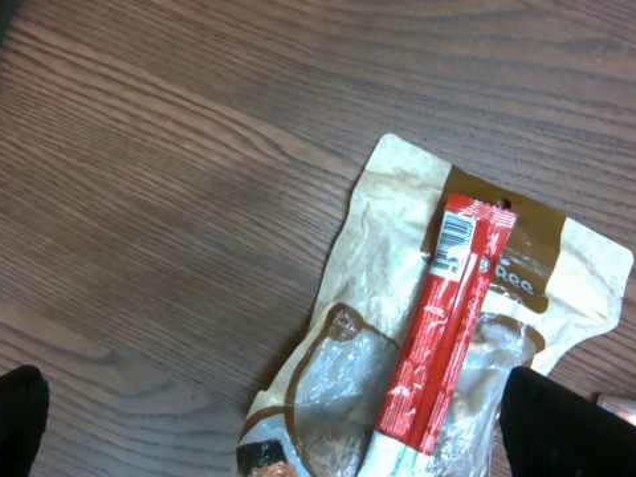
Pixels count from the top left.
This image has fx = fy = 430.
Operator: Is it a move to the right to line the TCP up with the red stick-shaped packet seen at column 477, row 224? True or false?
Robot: true
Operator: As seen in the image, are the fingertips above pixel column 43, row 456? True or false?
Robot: true
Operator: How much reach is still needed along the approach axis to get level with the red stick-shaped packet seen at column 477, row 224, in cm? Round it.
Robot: roughly 12cm
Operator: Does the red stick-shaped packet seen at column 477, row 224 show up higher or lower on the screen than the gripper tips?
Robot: higher
